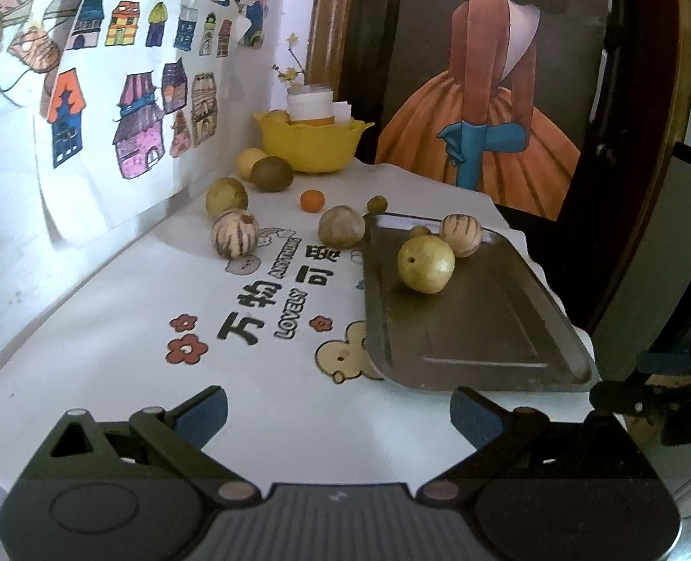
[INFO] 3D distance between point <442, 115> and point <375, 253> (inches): 26.0
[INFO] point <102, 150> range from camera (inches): 9.7
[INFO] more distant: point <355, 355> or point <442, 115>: point <442, 115>
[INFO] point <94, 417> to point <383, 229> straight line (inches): 14.7
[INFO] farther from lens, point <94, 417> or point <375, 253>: point <375, 253>
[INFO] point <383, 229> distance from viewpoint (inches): 17.3
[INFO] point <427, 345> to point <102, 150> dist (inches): 13.1
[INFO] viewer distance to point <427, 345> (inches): 10.4
